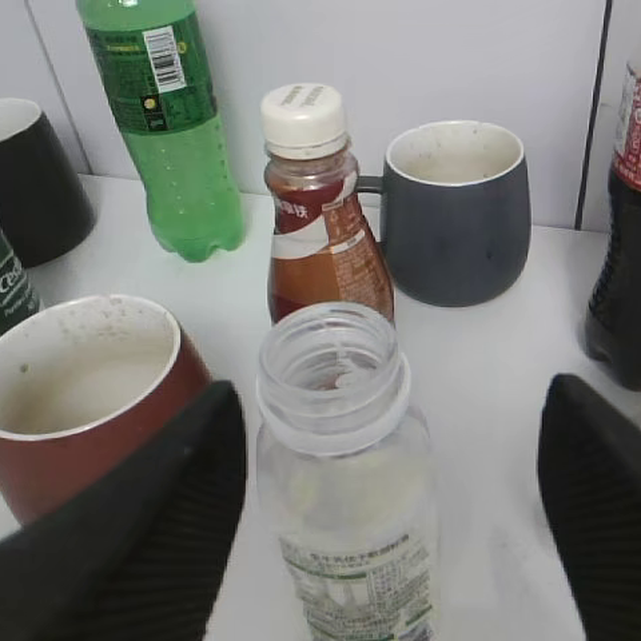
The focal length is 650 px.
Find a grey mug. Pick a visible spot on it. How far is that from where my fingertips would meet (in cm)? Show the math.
Where the fingertips would meet: pixel (394, 433), depth ≈ 12.1 cm
Grey mug: pixel (454, 210), depth ≈ 33.3 cm
Ahead = object depth − fingertip depth = 33.3 − 12.1 = 21.2 cm
Right of the fingertips ≈ 2.8 cm
Down from the fingertips ≈ -6.9 cm
Distance = √(ahead² + right² + down²) = √(21.2² + 2.8² + (-6.9)²) = 22.5 cm
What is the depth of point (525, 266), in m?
0.407
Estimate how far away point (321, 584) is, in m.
0.181
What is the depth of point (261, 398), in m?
0.162
